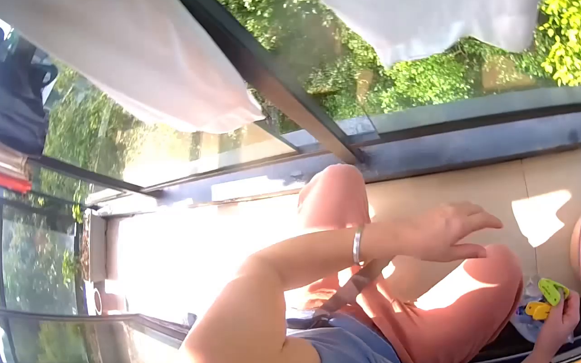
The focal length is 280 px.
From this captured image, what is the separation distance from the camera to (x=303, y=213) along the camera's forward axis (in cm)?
58.2

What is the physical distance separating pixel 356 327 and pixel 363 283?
0.09 metres

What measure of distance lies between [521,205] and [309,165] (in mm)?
627

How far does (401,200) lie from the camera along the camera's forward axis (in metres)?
0.75

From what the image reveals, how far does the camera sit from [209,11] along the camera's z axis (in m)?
0.26

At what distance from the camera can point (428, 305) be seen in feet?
1.39

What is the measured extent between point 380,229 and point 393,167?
0.44 metres

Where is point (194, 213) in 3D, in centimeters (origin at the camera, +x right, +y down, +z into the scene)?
(-39.9, 12.9, 110.0)

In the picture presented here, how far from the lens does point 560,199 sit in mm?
470

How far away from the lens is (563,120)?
17.42 inches

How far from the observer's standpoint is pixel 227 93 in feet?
1.17

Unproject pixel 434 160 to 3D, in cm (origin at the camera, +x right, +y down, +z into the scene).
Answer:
(36.7, -5.3, 64.9)

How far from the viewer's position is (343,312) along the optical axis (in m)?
0.45

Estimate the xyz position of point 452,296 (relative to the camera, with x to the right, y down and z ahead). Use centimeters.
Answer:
(27.8, 20.9, 40.4)

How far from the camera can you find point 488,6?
17.0 centimetres

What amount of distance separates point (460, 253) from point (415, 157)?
449 mm
